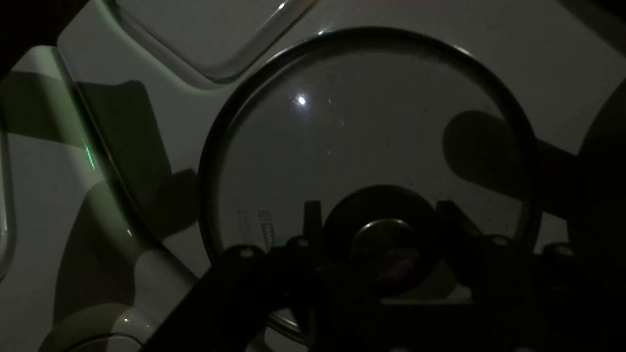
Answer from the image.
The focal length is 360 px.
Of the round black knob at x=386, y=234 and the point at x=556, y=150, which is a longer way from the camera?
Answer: point at x=556, y=150
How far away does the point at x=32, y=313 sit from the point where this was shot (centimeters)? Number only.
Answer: 24.2
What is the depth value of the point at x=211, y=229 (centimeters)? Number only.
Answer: 21.6
